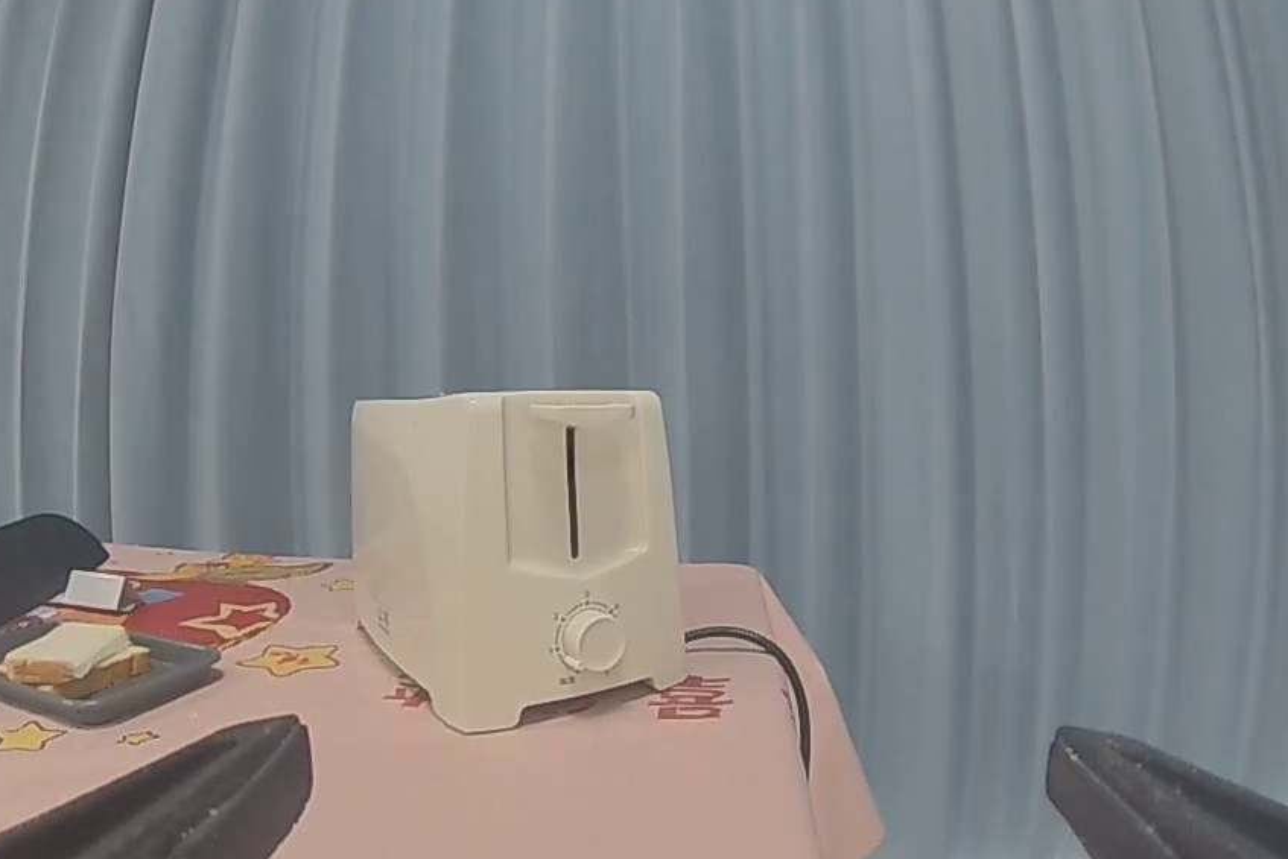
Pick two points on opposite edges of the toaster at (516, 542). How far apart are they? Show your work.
Actual size: about 15.4 cm
Edges: (507, 393), (527, 712)
Size in the image = sqrt((527 - 507)^2 + (712 - 393)^2) = 320 px
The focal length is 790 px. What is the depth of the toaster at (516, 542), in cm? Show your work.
Depth = focal length * actual size / size in the image = 790 * 15.4 / 320 = 38.0 cm
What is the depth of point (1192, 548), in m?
1.191
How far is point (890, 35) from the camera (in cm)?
127.3
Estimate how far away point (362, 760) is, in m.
0.313
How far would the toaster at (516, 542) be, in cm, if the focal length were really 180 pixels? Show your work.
Depth = focal length * actual size / size in the image = 180 * 15.4 / 320 = 8.7 cm
